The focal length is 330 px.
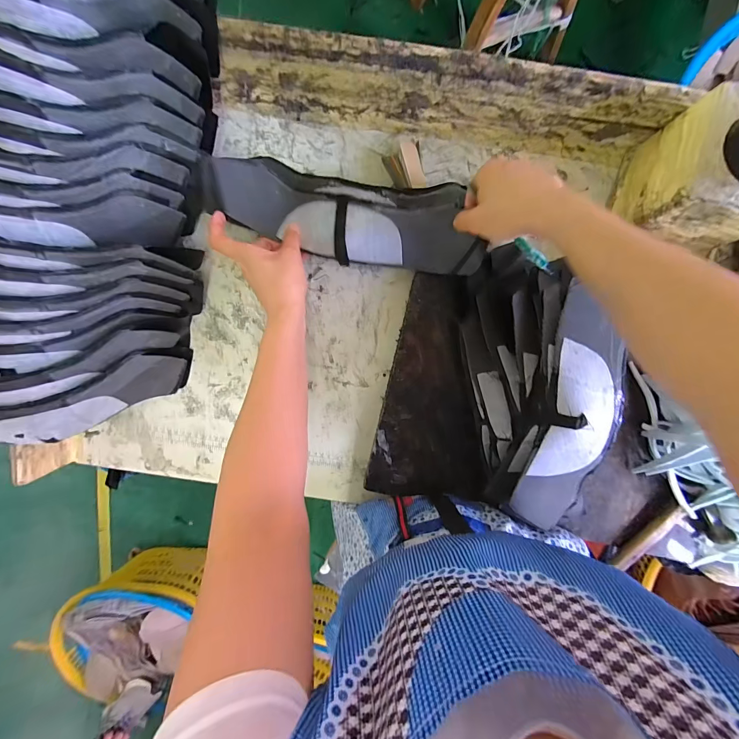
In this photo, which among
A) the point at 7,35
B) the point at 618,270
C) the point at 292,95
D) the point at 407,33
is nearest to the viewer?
the point at 618,270

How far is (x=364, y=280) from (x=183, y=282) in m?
0.222

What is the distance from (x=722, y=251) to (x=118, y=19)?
73.9 cm

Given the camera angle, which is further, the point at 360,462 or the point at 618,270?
the point at 360,462

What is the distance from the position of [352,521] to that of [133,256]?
0.435m

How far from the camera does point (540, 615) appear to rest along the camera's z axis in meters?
0.198

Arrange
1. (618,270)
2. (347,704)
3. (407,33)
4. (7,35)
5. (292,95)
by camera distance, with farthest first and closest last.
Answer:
(407,33) > (292,95) > (7,35) > (618,270) > (347,704)

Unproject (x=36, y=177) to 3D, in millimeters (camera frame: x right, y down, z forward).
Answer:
(-331, -191, 333)

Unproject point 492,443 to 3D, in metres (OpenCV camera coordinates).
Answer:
(0.157, 0.094, 0.418)

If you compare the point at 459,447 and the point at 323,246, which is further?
the point at 459,447

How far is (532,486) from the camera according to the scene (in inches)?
14.76

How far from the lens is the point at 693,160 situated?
31.5cm

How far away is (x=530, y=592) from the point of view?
8.39 inches

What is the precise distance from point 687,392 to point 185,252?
1.595ft

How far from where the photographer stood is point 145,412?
49.1 centimetres

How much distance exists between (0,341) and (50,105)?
24.4 centimetres

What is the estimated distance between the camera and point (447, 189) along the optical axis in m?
0.396

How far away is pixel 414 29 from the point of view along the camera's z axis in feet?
3.608

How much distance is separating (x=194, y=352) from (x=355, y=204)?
0.299m

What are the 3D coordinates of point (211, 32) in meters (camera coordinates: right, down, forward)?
(-0.155, -0.331, 0.330)

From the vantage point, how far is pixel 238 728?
0.503 ft

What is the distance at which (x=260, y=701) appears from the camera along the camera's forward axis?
0.166 meters

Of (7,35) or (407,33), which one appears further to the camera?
(407,33)
